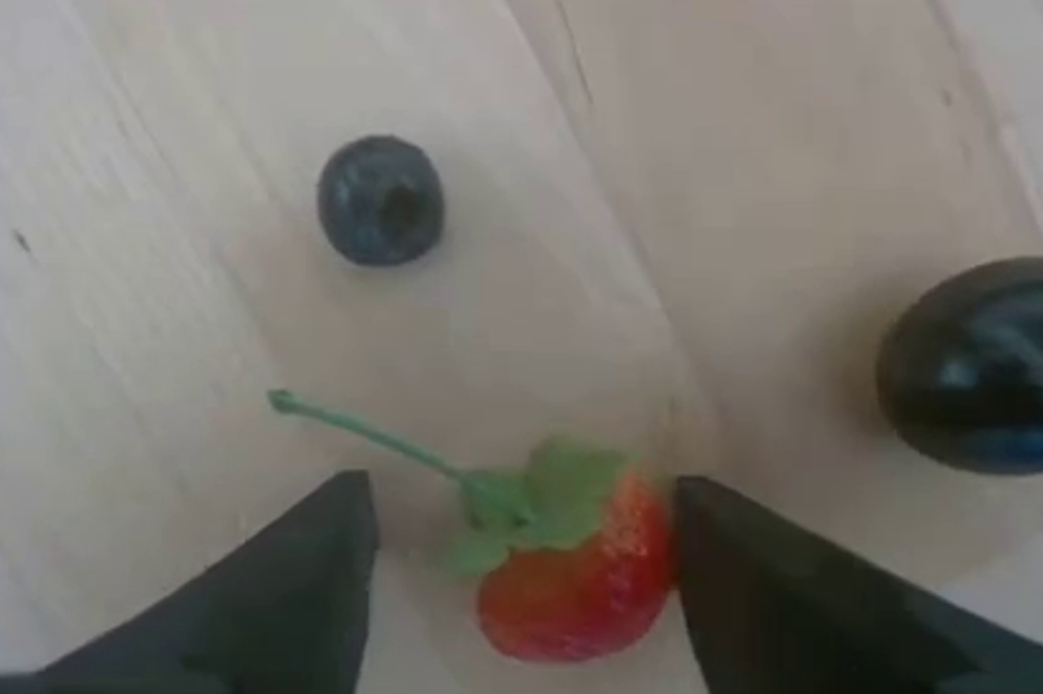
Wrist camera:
If the photo were rotated 180 degrees, which side of the small strawberry at (574,571) would the glossy dark berry be on, right or left?
a. right
b. left
Answer: b.
In the camera image, is it false that the small strawberry at (574,571) isn't on the glossy dark berry's right?
a. no
b. yes
Answer: a.
In a coordinate system for this image where y increases upward, would the glossy dark berry get a lower y value than the small strawberry at (574,571)?
a. no
b. yes
Answer: a.
